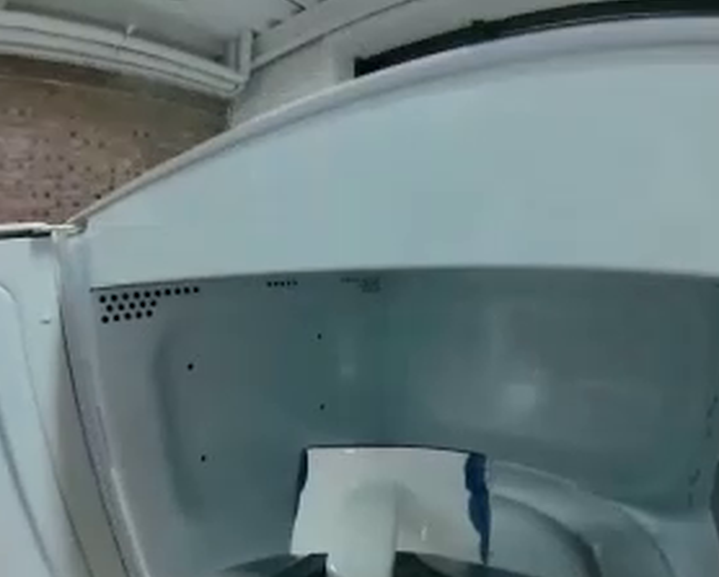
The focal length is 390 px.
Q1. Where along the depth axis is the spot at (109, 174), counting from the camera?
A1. 8.2 ft

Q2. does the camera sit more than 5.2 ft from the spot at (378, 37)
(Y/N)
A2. Y

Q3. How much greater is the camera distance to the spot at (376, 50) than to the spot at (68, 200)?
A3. 1.6 ft

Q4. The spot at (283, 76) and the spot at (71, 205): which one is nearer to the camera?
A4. the spot at (71, 205)

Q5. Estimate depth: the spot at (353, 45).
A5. 8.9 ft

